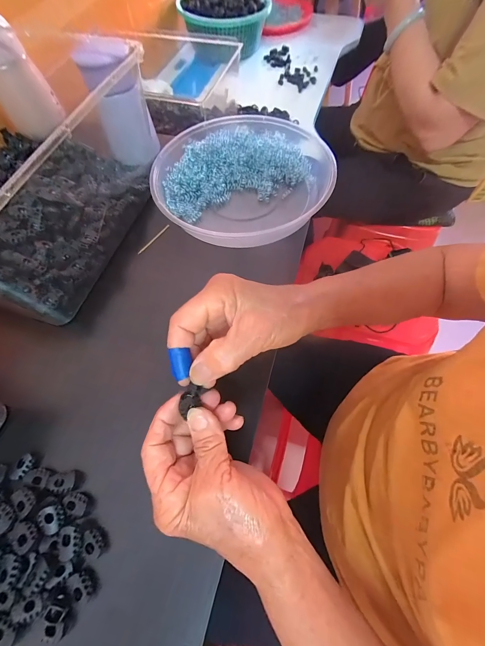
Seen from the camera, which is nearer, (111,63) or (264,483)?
(264,483)

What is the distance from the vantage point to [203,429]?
0.657 ft

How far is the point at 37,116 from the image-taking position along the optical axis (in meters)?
0.430

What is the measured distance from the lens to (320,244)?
0.731 m

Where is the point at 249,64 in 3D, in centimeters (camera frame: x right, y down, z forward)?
(1.8, -67.8, 72.5)

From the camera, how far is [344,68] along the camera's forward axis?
2.921 ft

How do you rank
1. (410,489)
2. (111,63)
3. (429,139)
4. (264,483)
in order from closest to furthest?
(264,483) < (410,489) < (111,63) < (429,139)

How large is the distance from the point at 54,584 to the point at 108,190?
40.5 centimetres

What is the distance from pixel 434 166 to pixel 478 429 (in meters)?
0.604

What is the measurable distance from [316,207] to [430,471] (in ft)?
0.917

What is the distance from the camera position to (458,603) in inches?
6.35

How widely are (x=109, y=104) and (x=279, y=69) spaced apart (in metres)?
0.615

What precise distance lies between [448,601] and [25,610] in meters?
0.288

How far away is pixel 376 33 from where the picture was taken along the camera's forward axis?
789mm

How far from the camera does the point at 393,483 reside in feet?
0.811

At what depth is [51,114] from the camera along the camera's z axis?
0.434 metres

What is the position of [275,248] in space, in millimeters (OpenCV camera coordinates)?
(45, -102, 378)

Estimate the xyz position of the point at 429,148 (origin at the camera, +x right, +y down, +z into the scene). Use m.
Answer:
(0.342, -0.320, 0.507)

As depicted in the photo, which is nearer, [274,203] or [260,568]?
[260,568]

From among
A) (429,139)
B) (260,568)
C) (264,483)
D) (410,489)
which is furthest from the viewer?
(429,139)

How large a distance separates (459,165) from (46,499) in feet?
2.776

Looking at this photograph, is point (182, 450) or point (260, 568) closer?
point (260, 568)

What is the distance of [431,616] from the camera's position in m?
0.177
